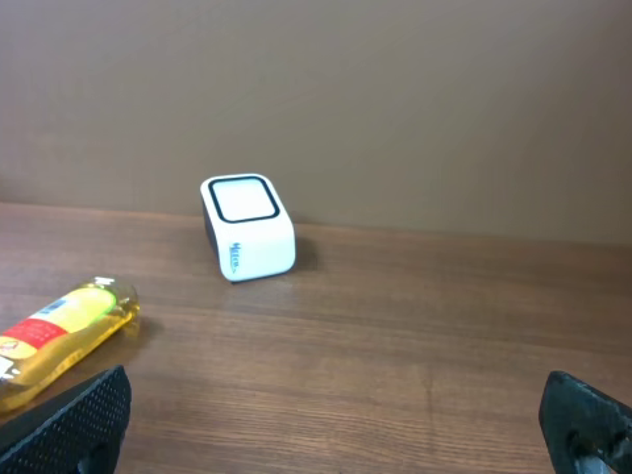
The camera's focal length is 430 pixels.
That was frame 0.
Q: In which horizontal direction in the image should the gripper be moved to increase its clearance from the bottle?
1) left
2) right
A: 2) right
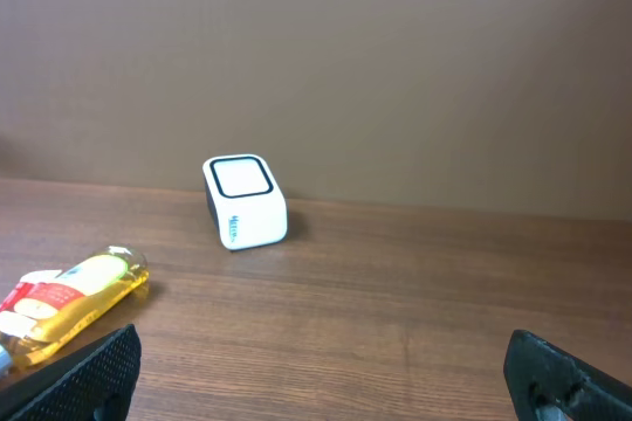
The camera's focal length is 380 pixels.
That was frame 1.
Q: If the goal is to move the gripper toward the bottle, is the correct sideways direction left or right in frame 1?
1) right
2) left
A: 2) left
